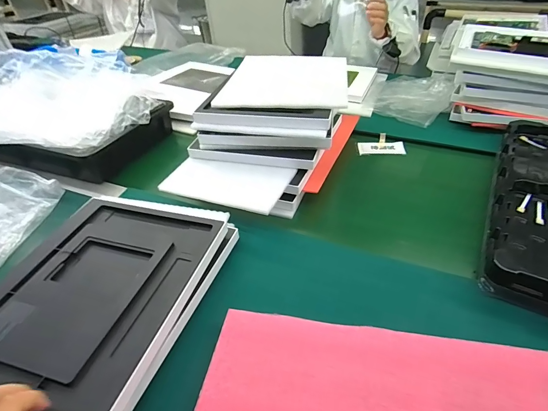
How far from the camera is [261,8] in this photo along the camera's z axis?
2.529m

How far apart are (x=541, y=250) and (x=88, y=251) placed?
662 mm

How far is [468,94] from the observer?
2.542ft

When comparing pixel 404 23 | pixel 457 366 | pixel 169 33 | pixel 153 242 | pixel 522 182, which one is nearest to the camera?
pixel 457 366

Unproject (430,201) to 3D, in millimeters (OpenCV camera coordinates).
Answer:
(389, -11, 803)

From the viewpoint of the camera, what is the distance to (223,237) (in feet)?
1.687

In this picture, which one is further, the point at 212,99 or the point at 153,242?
the point at 212,99

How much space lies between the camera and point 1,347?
390mm

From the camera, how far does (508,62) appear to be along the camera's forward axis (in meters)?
0.708

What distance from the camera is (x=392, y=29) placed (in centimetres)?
103.4

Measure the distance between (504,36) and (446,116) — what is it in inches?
9.94

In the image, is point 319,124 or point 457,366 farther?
point 319,124

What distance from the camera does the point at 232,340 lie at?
40.6 cm

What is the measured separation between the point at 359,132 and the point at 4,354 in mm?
760

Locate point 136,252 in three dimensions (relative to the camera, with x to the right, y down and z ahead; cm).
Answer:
(-19.5, 6.7, 48.4)

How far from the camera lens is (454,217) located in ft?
2.403

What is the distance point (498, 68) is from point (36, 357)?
0.968m

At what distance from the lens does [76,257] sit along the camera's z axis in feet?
1.606

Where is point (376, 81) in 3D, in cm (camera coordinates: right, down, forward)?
(32.3, -39.1, 102.6)

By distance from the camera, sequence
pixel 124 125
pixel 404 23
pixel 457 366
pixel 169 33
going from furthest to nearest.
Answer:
pixel 169 33, pixel 404 23, pixel 124 125, pixel 457 366

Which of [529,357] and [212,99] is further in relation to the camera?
[212,99]

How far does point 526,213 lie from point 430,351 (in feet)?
1.028

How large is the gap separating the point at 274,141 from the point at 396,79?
0.646 meters
